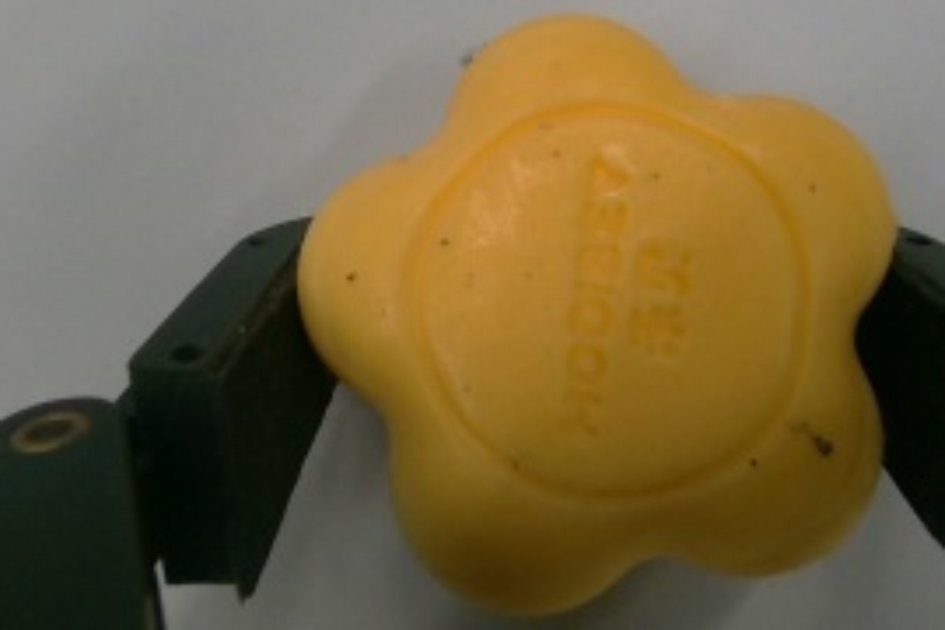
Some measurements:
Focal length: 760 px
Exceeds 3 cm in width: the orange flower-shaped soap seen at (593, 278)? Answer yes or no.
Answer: yes
